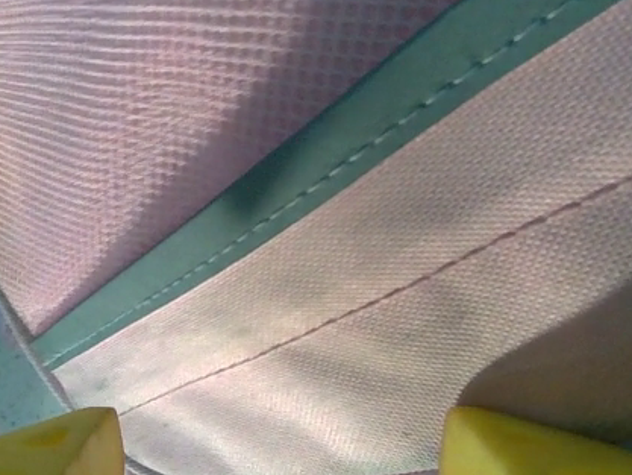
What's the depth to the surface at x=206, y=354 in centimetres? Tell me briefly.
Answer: Maybe 11.5 cm.
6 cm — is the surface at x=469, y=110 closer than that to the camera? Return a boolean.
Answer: False
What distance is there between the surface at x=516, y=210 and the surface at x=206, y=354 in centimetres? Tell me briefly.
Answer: It's about 6.6 cm.
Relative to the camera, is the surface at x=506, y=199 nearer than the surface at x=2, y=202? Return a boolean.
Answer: True
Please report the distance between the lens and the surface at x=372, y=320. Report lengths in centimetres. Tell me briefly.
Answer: That's 9.4 cm.
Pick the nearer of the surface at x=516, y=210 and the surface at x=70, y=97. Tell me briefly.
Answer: The nearer one is the surface at x=516, y=210.
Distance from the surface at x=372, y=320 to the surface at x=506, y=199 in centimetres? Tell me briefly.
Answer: Close to 2.9 cm.
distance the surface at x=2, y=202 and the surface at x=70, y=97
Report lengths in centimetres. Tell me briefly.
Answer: Approximately 4.1 cm.
